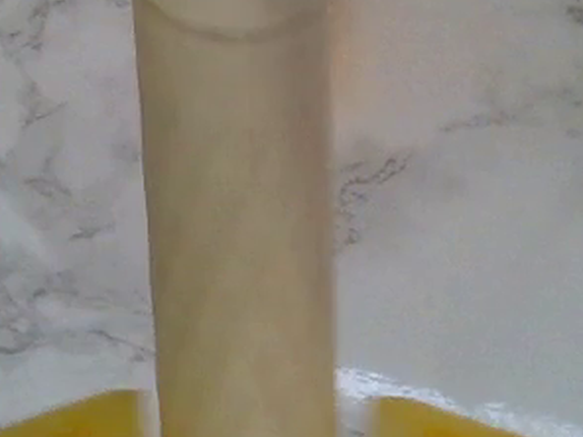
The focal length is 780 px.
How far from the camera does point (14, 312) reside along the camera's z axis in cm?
25.4

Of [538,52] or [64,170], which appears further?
[64,170]

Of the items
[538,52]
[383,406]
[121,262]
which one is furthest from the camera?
[121,262]

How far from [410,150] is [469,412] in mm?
68

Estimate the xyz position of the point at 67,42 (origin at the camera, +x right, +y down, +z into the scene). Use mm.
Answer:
(-68, -54, 230)

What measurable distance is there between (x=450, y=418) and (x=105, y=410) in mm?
38

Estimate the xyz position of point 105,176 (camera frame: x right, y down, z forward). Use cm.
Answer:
(-5.7, -1.3, 23.3)

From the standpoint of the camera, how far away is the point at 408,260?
0.669ft

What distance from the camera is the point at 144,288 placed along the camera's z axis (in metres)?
0.234

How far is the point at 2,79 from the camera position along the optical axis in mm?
241

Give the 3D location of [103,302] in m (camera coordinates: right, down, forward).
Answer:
(-0.058, 0.025, 0.240)

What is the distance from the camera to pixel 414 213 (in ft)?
0.661

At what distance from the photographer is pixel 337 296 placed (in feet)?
0.697

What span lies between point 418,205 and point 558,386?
5.5cm

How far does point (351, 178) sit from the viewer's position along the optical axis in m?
0.205

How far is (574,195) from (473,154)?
25 mm

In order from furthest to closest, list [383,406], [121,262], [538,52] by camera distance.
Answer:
1. [121,262]
2. [538,52]
3. [383,406]

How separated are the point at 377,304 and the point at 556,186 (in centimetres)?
5.5

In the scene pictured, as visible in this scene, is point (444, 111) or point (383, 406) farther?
point (444, 111)

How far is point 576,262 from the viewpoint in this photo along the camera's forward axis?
19.0 centimetres

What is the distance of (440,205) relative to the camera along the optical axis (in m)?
0.199

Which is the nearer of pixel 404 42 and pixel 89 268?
pixel 404 42

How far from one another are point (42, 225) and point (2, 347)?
0.046m
